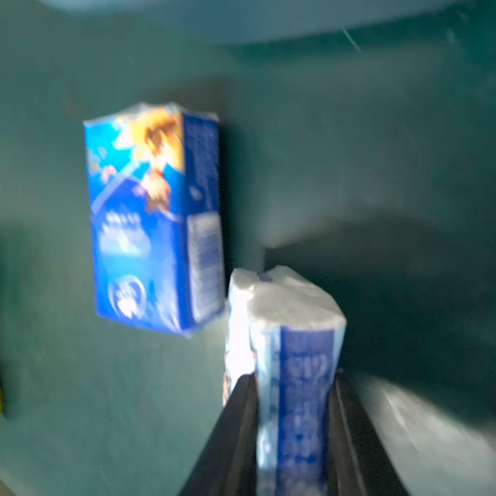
> What's the grasp width for the box at x=152, y=145? Measure in centimetres. A rough figure will do.
5
> How far from the camera would you say the box at x=152, y=145 is? Measure in centimetres. A rough figure will do.
12
